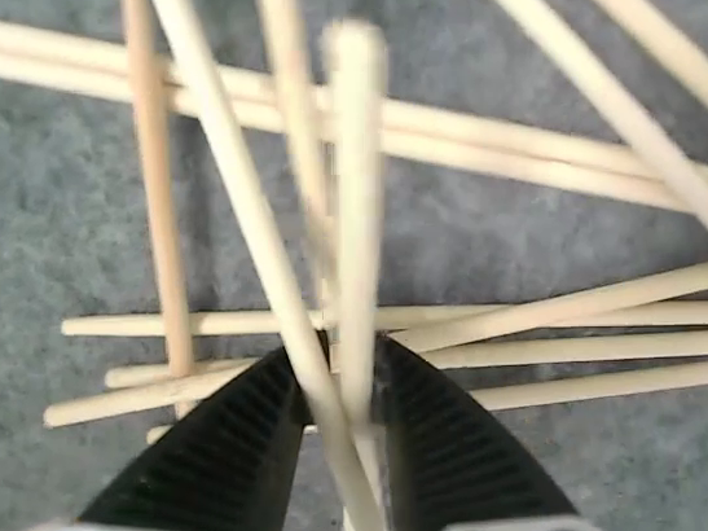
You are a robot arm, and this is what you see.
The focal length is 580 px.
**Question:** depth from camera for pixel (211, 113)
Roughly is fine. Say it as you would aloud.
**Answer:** eleven centimetres

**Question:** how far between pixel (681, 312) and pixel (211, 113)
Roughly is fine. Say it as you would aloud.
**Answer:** twelve centimetres

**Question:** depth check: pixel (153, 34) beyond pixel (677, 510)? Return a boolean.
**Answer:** false

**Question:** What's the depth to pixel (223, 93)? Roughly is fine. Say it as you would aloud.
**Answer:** eleven centimetres

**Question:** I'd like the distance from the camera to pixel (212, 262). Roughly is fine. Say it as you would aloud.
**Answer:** fourteen centimetres

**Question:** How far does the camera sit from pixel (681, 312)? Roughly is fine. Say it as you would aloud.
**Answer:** fourteen centimetres

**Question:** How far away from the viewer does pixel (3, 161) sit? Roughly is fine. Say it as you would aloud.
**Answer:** thirteen centimetres

